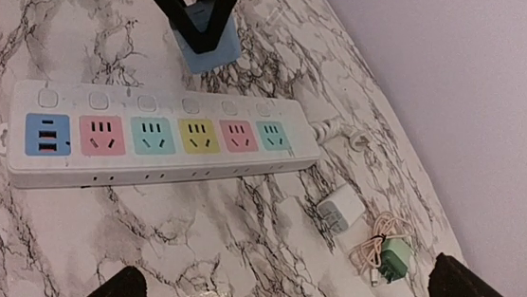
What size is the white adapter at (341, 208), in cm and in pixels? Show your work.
Real span: about 4.0 cm
Edge pixels: (331, 193), (352, 224)
Apparent span = sqrt((352 - 331)^2 + (224 - 193)^2) = 37 px
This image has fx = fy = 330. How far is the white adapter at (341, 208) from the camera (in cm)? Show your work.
Distance from the camera = focal length * real span / apparent span = 330 * 4.0 / 37 = 35.7 cm
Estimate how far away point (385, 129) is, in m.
0.556
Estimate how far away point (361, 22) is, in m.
0.696
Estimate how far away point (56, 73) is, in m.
0.245
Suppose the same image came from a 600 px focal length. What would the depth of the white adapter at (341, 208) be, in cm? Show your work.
Distance from the camera = focal length * real span / apparent span = 600 * 4.0 / 37 = 64.9 cm
